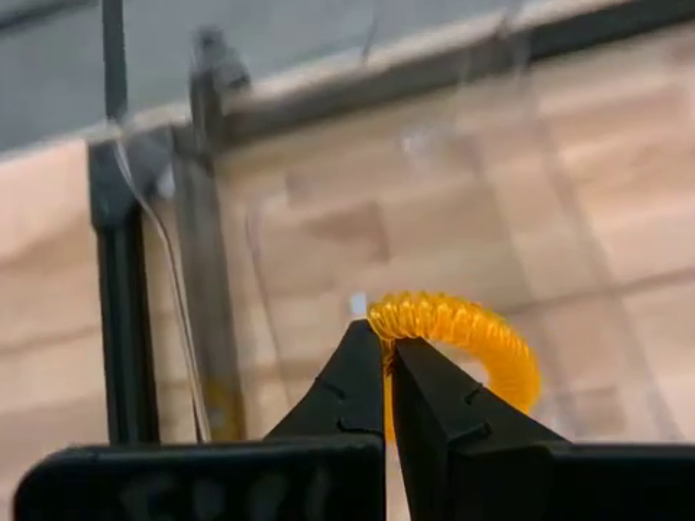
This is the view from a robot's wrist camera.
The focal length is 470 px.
How far away from the viewer does the orange spring keychain at pixel <456, 326> sit?
(1) 7.0 cm
(2) 10.0 cm
Answer: 2
Does the surface at <637, 431> appear deeper in the image than the surface at <77, 102>?
(1) No
(2) Yes
Answer: 1
Compute the norm of the vector from the surface at <288, 401> to the orange spring keychain at pixel <456, 326>.
(1) 35.8 cm
(2) 19.3 cm
Answer: 2
Find the distance between the surface at <685, 161> and the camera.
(1) 112.7 cm
(2) 25.5 cm
(3) 41.9 cm
(4) 68.7 cm
Answer: 2
Determine the distance from the surface at <459, 36> to the surface at <637, 431>.
(1) 24.3 cm
(2) 6.8 cm
(3) 12.9 cm
Answer: 1
How much distance separates the camera from the surface at <368, 157>?
(1) 57.3 cm
(2) 29.3 cm
Answer: 2
